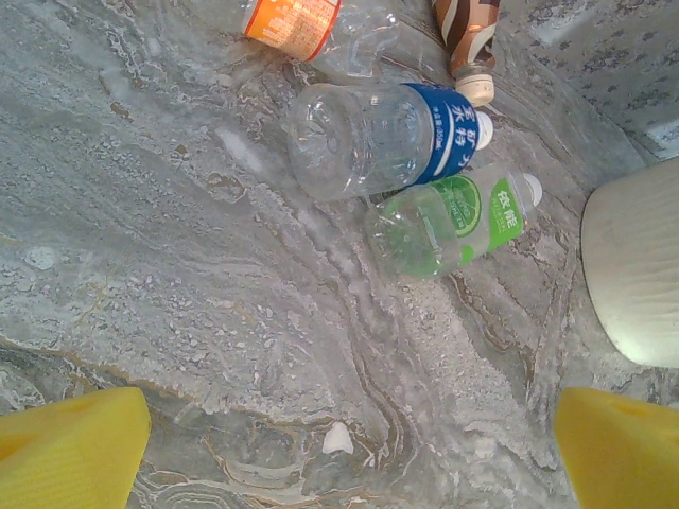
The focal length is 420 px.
Tool tip moves 130 millimeters along its heading. Still short of the blue label at (453,116) afterwards? Answer yes or no.
=> yes
In image terms, is the green label at (505,220) left of the end effector? Answer yes or no.
=> no
The blue label at (453,116) is the target. How far do I shift sideways and vertically to align?
=> right 65 millimeters, up 38 millimeters
